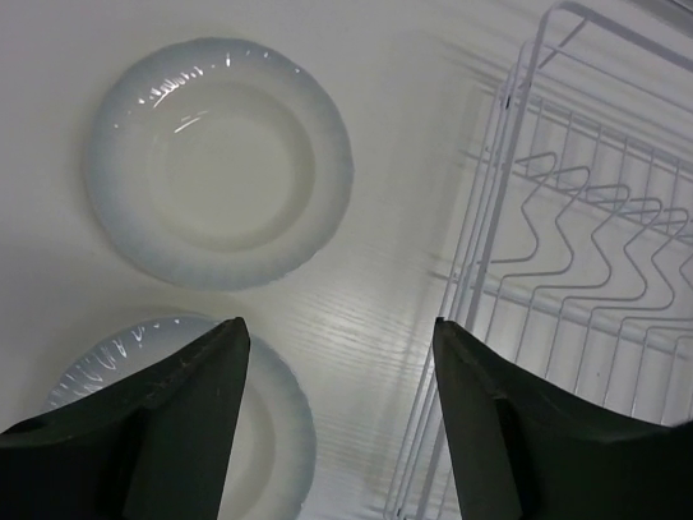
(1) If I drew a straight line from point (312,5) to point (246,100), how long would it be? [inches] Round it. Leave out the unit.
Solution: 4
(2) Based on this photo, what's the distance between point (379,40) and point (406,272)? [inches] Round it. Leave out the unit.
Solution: 8
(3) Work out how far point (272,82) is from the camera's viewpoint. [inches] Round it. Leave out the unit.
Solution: 15
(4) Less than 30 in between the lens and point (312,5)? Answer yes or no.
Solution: Yes.
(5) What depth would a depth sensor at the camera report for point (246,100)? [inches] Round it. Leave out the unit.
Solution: 15
